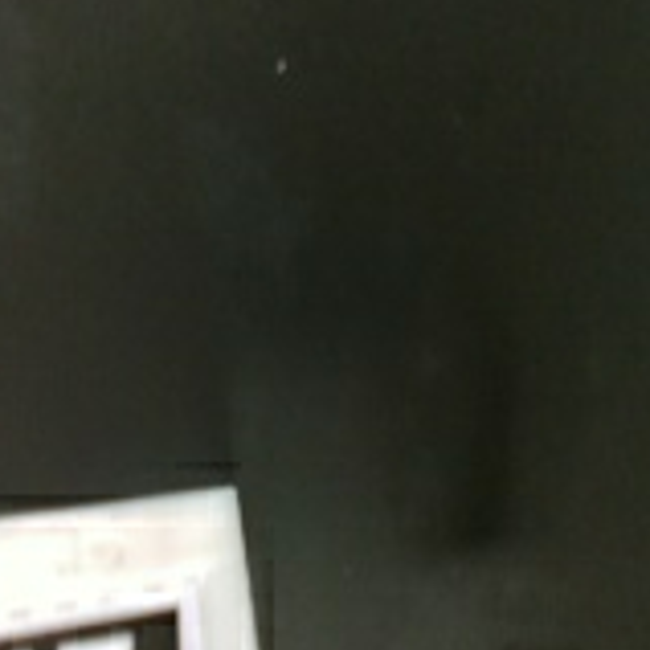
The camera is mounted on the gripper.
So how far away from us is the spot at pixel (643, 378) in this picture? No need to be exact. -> I'd say 10 centimetres.
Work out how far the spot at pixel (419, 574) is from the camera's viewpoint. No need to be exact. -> Maybe 10 centimetres.
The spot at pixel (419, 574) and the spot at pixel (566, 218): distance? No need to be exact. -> Around 3 centimetres.
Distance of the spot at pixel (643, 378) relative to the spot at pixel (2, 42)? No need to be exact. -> About 9 centimetres apart.
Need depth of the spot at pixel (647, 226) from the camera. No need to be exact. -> It's 10 centimetres away.
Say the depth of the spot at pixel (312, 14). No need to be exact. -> About 8 centimetres from the camera.
